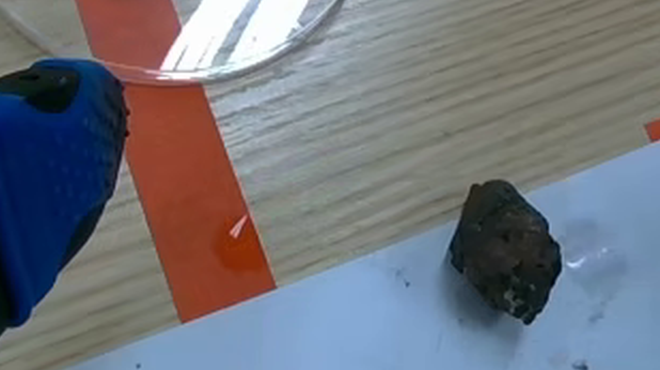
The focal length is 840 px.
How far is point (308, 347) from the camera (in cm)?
16.8
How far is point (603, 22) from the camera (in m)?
0.214
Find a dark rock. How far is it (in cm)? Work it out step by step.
Position in the image: (505, 251)
Opposite edges: (462, 208), (548, 294)
Size in the image = √((548 − 462)² + (294 − 208)²) = 122 px
Actual size ≈ 2.4 cm
Distance = focal length × actual size ÷ size in the image = 840 × 2.4 ÷ 122 = 16.5 cm
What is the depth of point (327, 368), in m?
0.167
